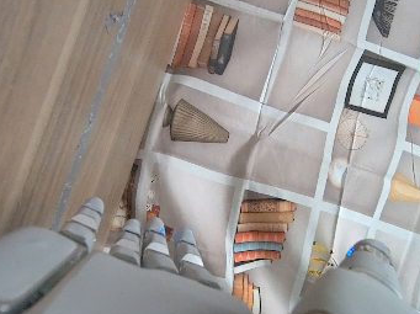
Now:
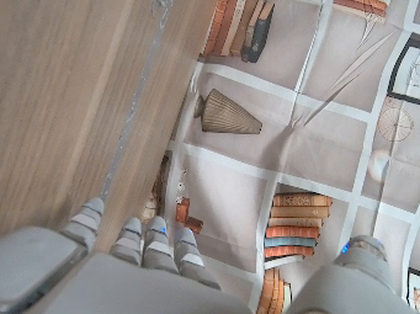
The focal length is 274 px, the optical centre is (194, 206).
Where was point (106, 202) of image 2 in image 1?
[66, 211]
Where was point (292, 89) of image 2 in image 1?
[257, 100]
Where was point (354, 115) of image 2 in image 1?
[315, 125]
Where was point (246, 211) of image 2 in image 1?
[216, 217]
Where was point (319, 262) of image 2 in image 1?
[285, 266]
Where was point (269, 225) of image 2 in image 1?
[237, 231]
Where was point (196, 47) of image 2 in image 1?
[163, 58]
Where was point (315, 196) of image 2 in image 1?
[281, 202]
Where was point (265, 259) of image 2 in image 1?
[234, 264]
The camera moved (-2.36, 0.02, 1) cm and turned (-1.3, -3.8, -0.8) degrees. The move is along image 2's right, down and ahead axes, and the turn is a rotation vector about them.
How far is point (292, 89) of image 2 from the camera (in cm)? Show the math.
In image 1: (257, 100)
Lens distortion: small, but non-square pixels can throw off triangulation
Depth by eye ≈ 53.3 cm
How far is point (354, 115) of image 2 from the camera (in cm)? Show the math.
In image 1: (315, 125)
Lens distortion: small, but non-square pixels can throw off triangulation
Depth by eye ≈ 53.1 cm
